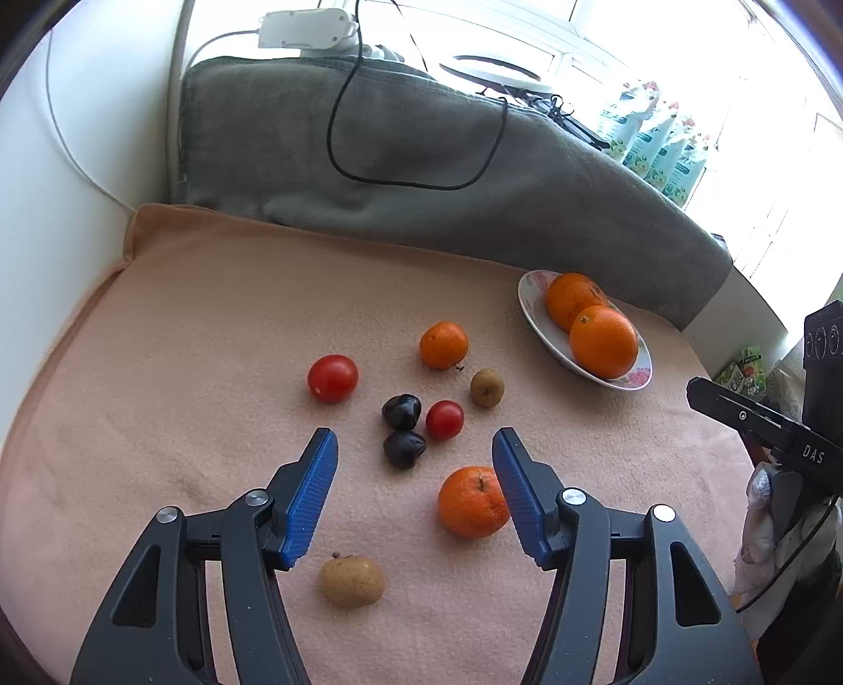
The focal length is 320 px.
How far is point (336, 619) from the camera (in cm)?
11.2
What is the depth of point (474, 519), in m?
0.146
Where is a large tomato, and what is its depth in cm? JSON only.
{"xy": [333, 377], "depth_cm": 19.5}
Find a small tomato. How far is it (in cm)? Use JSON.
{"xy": [444, 420], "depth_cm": 19.8}
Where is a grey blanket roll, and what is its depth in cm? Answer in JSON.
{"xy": [421, 174], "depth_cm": 28.5}
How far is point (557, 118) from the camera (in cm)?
32.5
